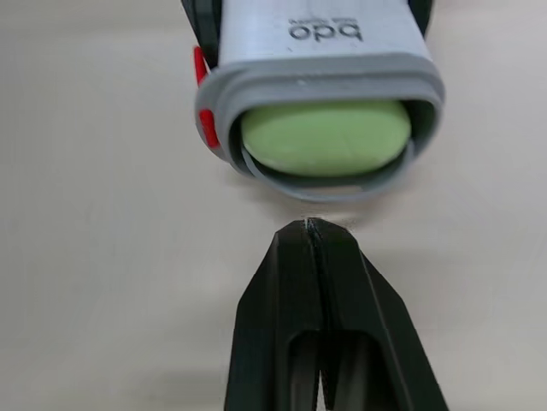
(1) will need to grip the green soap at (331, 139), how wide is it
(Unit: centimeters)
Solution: 2.1 centimeters
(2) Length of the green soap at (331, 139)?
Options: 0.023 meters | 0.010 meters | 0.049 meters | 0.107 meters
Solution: 0.049 meters
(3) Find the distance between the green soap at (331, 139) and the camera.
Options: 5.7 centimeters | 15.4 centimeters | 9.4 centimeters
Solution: 9.4 centimeters
